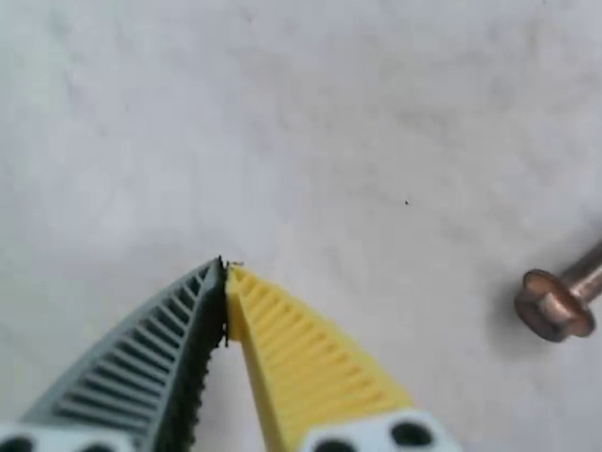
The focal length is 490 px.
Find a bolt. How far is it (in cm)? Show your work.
Pixel: (561, 302)
Edge pixels: (560, 274), (587, 335)
Apparent size = √((587 − 560)² + (335 − 274)²) = 67 px
Real size ≈ 1.7 cm
Depth = focal length × real size / apparent size = 490 × 1.7 / 67 = 12.4 cm
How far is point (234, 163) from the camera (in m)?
0.15
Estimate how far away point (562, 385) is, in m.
0.13
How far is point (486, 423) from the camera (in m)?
0.13
